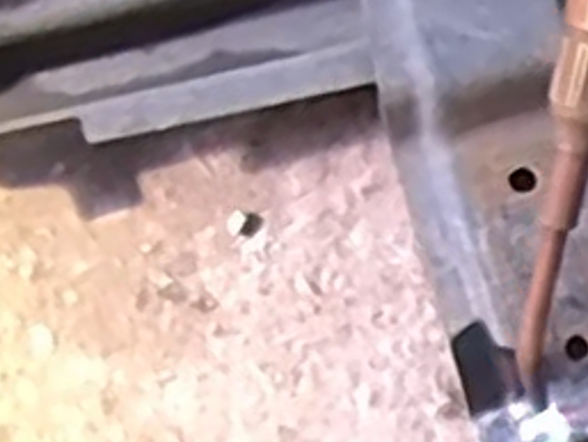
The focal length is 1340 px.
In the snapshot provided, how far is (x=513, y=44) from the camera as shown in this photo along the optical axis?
0.512 m

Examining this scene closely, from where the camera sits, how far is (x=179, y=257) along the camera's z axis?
0.557 m

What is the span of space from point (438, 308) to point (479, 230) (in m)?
0.038

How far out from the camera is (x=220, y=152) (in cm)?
56.2

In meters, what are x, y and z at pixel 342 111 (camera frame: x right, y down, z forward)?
(0.020, -0.046, 0.562)

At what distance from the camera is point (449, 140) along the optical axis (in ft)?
1.747

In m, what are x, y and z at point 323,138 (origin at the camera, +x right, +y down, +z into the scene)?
(0.013, -0.034, 0.562)

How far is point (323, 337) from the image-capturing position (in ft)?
1.797

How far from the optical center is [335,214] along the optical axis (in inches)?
21.91

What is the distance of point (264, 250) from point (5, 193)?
4.31 inches

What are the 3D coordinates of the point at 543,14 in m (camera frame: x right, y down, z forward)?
(0.096, -0.079, 0.514)

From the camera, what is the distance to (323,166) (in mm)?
559

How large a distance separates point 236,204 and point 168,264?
1.46 inches

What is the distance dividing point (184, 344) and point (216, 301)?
0.86 inches

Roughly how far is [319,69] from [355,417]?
140mm

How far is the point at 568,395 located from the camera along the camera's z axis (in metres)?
0.511

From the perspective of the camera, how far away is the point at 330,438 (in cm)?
53.9

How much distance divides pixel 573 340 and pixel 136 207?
0.187 metres
